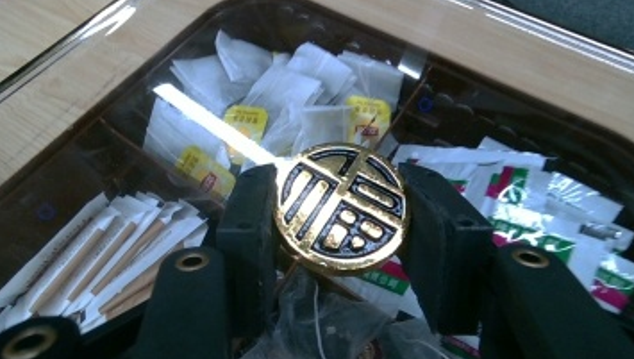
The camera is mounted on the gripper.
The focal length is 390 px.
Determine whether the point at (315, 88) or the point at (52, 95) is closer to the camera.
=> That's the point at (315, 88).
Which has more distance from the camera: the point at (424, 18) or the point at (75, 265)?
=> The point at (424, 18).
Tell me the distance between the camera and the point at (463, 56).
=> Looks like 28.8 cm.
depth from camera for the point at (517, 286)
=> Around 6.2 cm.
distance the point at (463, 56) and the point at (315, 88)
=> Roughly 14.5 cm in a straight line.
Could you tell me how far apart the point at (199, 4) and the point at (424, 18) really are?
=> Around 18.5 cm.
What's the camera's distance to the point at (199, 4)?
=> Roughly 31.6 cm from the viewpoint.
